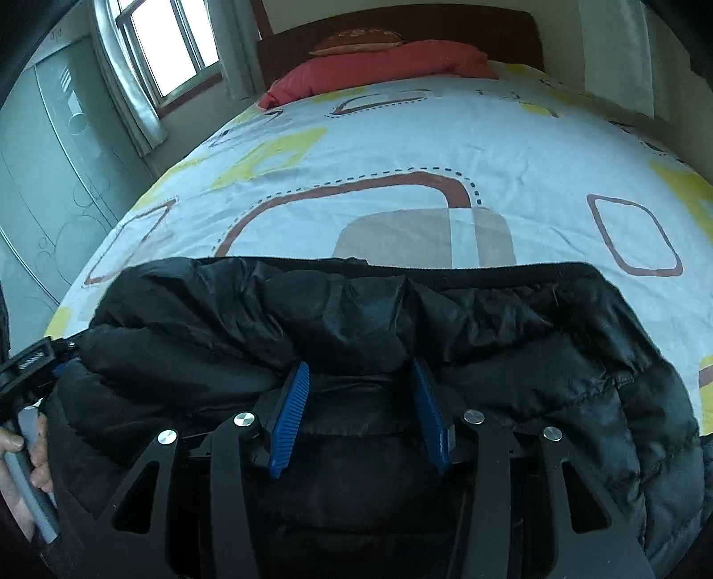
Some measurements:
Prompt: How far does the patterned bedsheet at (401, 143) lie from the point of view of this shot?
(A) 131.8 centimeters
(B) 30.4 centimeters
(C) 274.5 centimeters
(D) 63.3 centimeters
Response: B

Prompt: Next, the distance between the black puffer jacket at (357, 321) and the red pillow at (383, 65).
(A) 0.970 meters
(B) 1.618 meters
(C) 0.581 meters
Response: A

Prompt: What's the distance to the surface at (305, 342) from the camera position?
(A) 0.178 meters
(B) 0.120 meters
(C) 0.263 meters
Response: B

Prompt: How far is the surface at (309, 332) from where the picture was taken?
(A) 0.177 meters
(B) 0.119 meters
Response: B

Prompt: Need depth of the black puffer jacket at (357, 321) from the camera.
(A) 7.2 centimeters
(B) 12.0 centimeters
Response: B

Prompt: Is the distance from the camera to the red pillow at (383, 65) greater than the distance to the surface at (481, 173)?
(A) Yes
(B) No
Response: A

